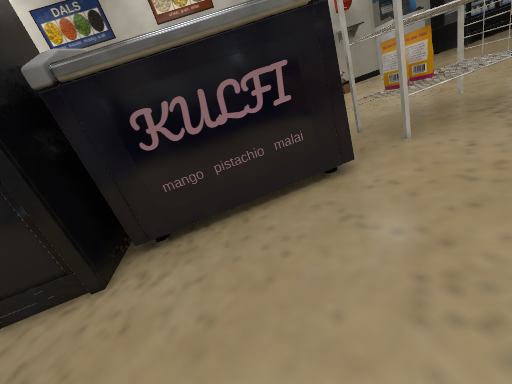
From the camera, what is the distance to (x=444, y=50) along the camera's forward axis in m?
4.50

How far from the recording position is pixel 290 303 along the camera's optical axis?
0.49 meters

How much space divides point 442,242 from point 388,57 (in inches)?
46.69

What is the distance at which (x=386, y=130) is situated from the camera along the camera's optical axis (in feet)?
4.38

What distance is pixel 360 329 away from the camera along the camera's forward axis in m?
0.40

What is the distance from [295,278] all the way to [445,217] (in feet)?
1.32

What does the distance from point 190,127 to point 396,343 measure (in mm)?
781

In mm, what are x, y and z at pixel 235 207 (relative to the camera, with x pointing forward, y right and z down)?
(1038, -91, 69)

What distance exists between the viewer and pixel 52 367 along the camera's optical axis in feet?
1.79

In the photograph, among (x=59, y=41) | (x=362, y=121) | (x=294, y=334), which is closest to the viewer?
(x=294, y=334)

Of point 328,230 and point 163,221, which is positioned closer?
point 328,230

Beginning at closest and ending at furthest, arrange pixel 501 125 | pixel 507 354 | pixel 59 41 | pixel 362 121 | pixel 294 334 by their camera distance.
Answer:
pixel 507 354 → pixel 294 334 → pixel 501 125 → pixel 362 121 → pixel 59 41

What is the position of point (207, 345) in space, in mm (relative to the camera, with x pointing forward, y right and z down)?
(468, -97, 308)

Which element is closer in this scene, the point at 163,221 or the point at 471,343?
the point at 471,343

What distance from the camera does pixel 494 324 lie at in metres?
0.35

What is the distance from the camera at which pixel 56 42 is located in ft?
11.30

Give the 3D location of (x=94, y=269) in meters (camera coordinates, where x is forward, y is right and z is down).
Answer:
(0.757, -0.525, 0.252)

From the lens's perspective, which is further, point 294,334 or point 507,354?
point 294,334

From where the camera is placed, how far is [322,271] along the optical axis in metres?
0.55

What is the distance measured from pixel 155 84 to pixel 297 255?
0.68 m

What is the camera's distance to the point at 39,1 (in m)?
3.28

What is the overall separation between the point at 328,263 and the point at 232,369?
0.982 ft

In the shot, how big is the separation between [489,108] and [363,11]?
430.3cm
